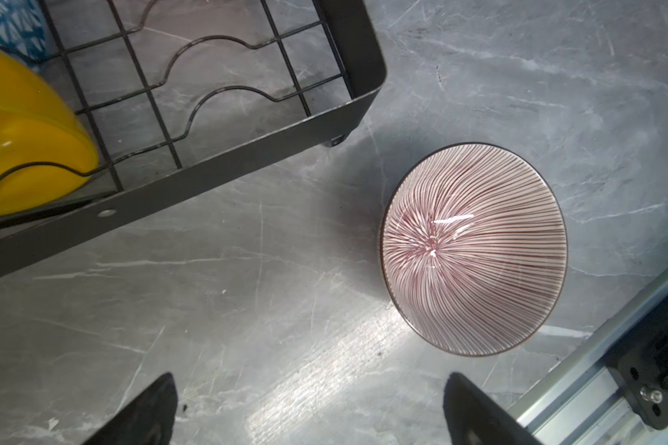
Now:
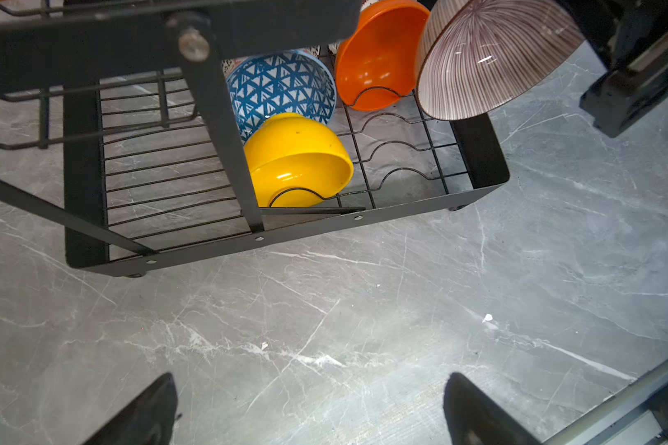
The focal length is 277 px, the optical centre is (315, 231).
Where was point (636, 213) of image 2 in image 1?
[610, 94]
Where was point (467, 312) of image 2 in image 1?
[364, 300]
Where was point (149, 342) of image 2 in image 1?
out of view
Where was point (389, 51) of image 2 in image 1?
out of view
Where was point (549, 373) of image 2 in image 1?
[479, 355]
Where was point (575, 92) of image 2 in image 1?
out of view
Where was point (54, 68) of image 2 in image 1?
moved
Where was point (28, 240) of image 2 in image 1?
out of view
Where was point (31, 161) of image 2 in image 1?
out of view
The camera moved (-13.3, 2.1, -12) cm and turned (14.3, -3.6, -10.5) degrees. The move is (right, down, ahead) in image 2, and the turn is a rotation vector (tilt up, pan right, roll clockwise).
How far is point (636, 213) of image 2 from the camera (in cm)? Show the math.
In image 1: (610, 94)
Lens distortion: small, but non-square pixels can throw off triangulation
Depth by eye ≈ 35.4 cm
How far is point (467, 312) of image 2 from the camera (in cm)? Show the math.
In image 1: (364, 300)
Lens distortion: small
With the camera's turn undone = (364, 300) rotated by (-14.3, 3.6, 10.5) degrees = (366, 392)
Parallax in x = 366 - 467 = -101 px
Pixels from centre = 366 - 315 = 51 px
Depth = (focal length × move right - pixels from centre × move ahead) / parallax = (277 × (-13.3) - 51 × (-12)) / (-101) = (-3684.1 - (-612)) / (-101) = -3072.1 / (-101) = 30.4 cm
